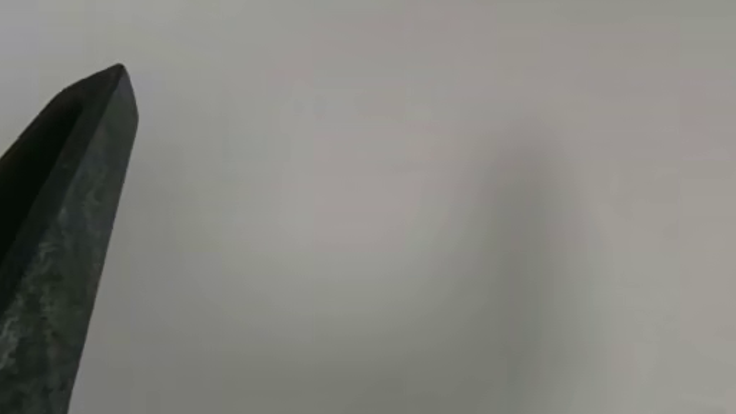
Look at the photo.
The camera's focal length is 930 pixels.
Of point 119,386 and point 52,330, the lower depth value goes to point 52,330.
From the lens, point 159,358 is about 22.3 centimetres away.
The range from the camera to point 348,217 is 22.5 centimetres.
The camera sees point 612,108 at a depth of 22.0 centimetres.
As the crow flies, point 52,330 to point 348,217 is 13.5 centimetres.
Looking through the camera, point 355,121 is about 23.2 centimetres away.
Point 265,373 is at a depth of 21.7 centimetres.
The distance of point 355,121 from point 159,358 is about 7.4 centimetres.
